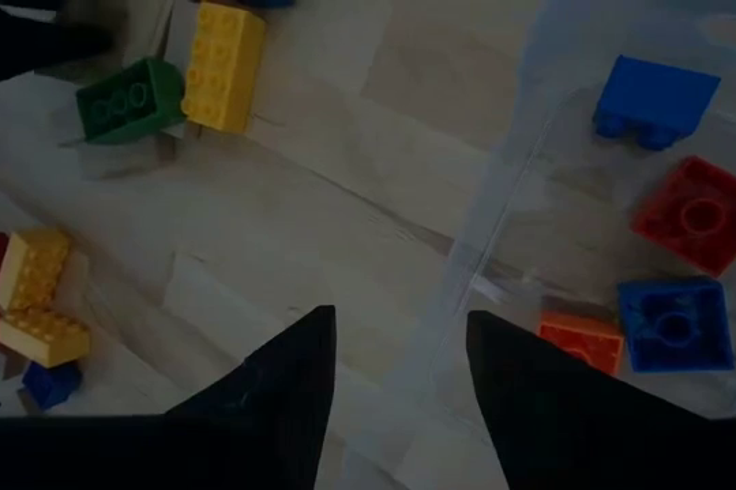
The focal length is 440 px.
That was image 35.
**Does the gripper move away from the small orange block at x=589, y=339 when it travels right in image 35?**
No

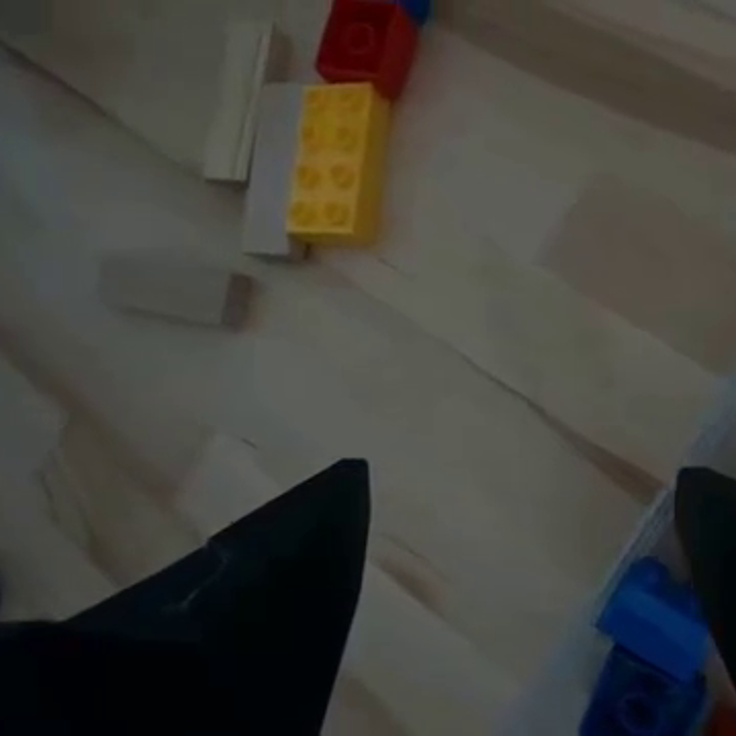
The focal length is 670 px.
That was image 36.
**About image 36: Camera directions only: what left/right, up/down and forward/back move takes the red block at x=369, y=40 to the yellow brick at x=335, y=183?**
Left: 0.013 m, then down: 0.059 m, then back: 0.001 m

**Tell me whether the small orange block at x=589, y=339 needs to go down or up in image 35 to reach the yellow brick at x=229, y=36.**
Up

